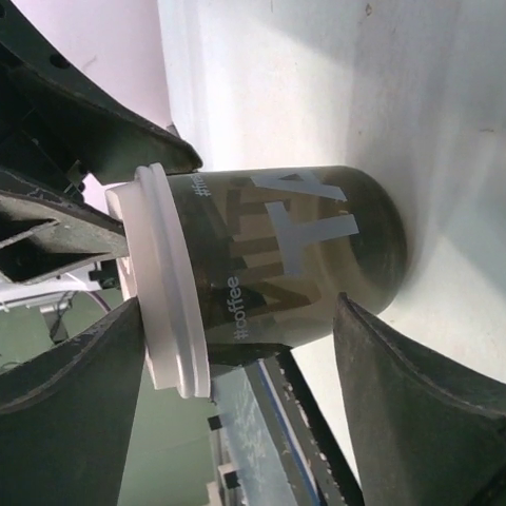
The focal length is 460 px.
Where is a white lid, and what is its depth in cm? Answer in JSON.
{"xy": [156, 269], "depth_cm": 13.8}
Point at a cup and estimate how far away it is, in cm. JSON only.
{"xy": [255, 241], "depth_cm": 14.9}
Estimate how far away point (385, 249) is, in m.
0.168
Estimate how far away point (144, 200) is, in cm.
14.7
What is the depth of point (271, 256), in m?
0.149
